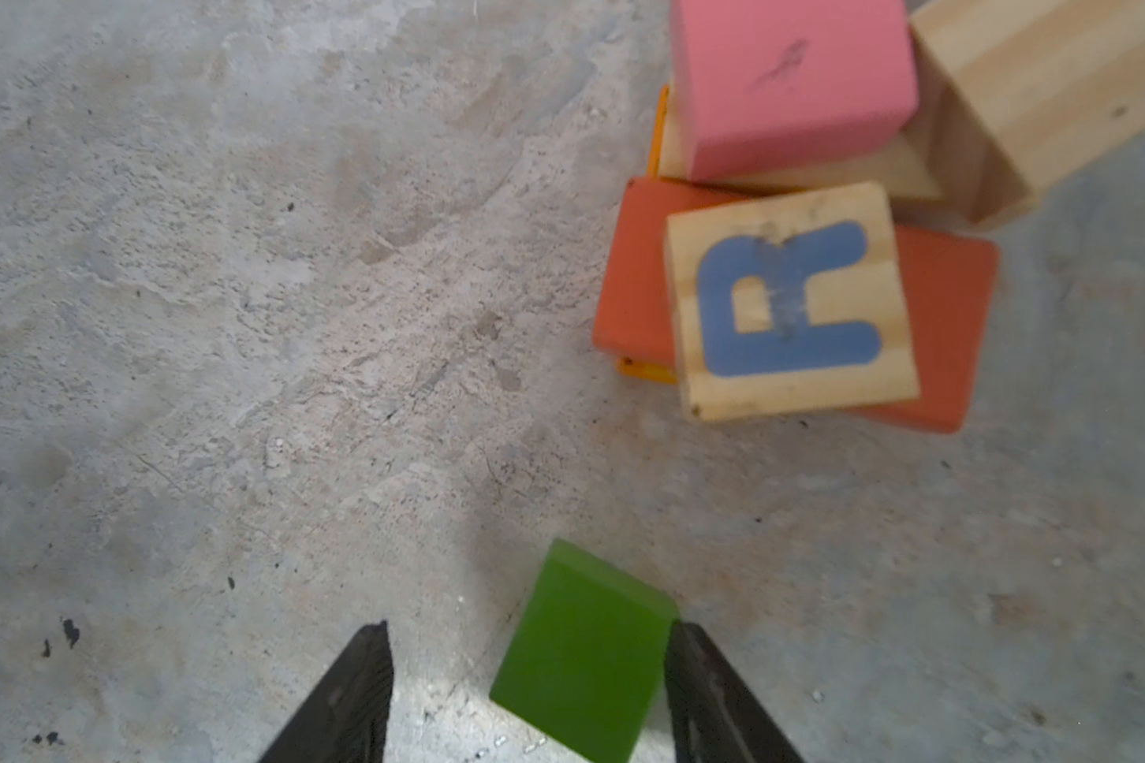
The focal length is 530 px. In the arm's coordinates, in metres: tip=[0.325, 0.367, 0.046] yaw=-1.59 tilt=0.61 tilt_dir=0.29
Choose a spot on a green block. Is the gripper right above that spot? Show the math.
Green block: at (582, 668)
Going straight down, the gripper lands at: (532, 631)
Offset right in the picture ~ 0.010 m
Offset up in the picture ~ -0.006 m
Picture right, in the arm's axes = (cos(yaw), sin(yaw)) = (cos(-1.59), sin(-1.59)) = (-0.019, -1.000)
Picture up, in the arm's axes = (-sin(yaw), cos(yaw)) = (1.000, -0.019)
Move = offset right * picture right + offset up * picture up = 0.010 * (-0.019, -1.000) + (-0.006) * (1.000, -0.019) = (-0.006, -0.010) m
New position = tip + move = (0.325, 0.367) + (-0.006, -0.010) = (0.319, 0.357) m
Length of the move = sqrt((-0.006)**2 + (-0.010)**2) = 0.012 m
Lined up (within 0.02 m)? 0.012 < 0.02, so yes
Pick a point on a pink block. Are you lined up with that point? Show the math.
Pink block: at (787, 11)
Going straight down, the gripper lands at: (532, 631)
Offset right in the picture ~ 0.045 m
Offset up in the picture ~ 0.095 m
Picture right, in the arm's axes = (cos(yaw), sin(yaw)) = (cos(-1.59), sin(-1.59)) = (-0.019, -1.000)
Picture up, in the arm's axes = (-sin(yaw), cos(yaw)) = (1.000, -0.019)
Move = offset right * picture right + offset up * picture up = 0.045 * (-0.019, -1.000) + 0.095 * (1.000, -0.019) = (0.094, -0.047) m
New position = tip + move = (0.325, 0.367) + (0.094, -0.047) = (0.419, 0.320) m
Length of the move = sqrt(0.094**2 + (-0.047)**2) = 0.105 m
Lined up (within 0.02 m)? 0.105 >= 0.02, so no
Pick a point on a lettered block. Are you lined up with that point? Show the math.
Lettered block: at (787, 300)
Going straight down, the gripper lands at: (532, 631)
Offset right in the picture ~ 0.043 m
Offset up in the picture ~ 0.055 m
Picture right, in the arm's axes = (cos(yaw), sin(yaw)) = (cos(-1.59), sin(-1.59)) = (-0.019, -1.000)
Picture up, in the arm's axes = (-sin(yaw), cos(yaw)) = (1.000, -0.019)
Move = offset right * picture right + offset up * picture up = 0.043 * (-0.019, -1.000) + 0.055 * (1.000, -0.019) = (0.054, -0.044) m
New position = tip + move = (0.325, 0.367) + (0.054, -0.044) = (0.379, 0.323) m
Length of the move = sqrt(0.054**2 + (-0.044)**2) = 0.070 m
Lined up (within 0.02 m)? 0.070 >= 0.02, so no
